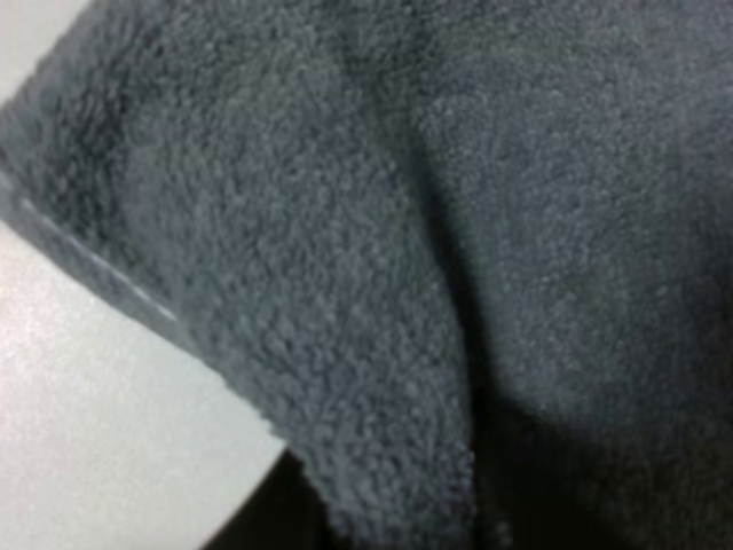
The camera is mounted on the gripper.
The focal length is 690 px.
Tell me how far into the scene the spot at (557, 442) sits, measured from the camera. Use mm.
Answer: 97 millimeters
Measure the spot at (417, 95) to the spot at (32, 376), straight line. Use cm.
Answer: 6.5 centimeters
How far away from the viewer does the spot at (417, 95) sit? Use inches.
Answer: 3.8 inches
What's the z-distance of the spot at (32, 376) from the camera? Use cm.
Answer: 9.5 centimeters
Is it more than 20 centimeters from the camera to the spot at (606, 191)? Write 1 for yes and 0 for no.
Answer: 0
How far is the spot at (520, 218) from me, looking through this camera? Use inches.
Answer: 3.9 inches
